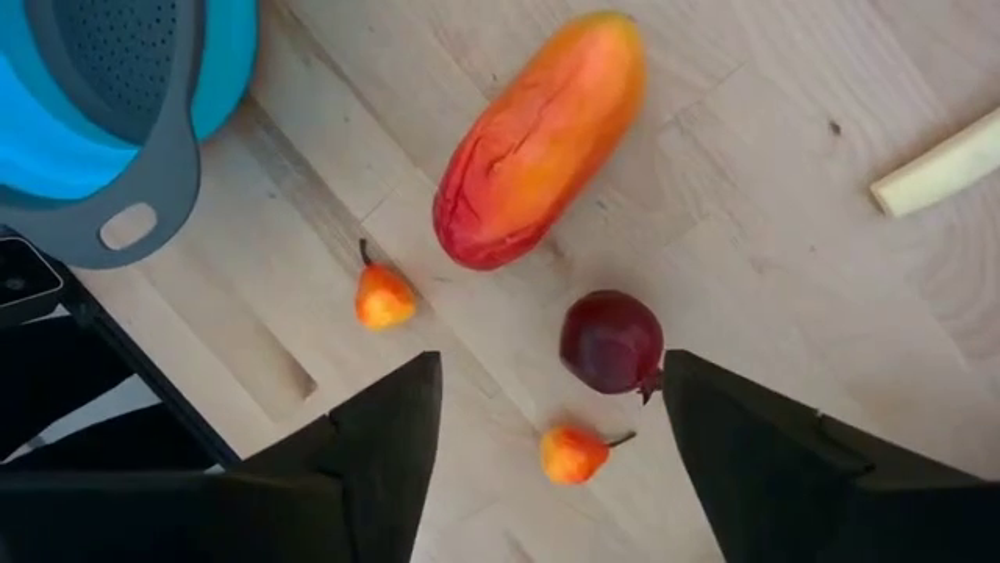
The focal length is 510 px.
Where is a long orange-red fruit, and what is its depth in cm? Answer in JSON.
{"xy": [542, 138], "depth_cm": 18.8}
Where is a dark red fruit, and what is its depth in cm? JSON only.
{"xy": [613, 330], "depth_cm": 22.0}
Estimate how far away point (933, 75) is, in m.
0.200
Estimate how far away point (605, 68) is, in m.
0.181
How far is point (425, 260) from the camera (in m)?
0.270
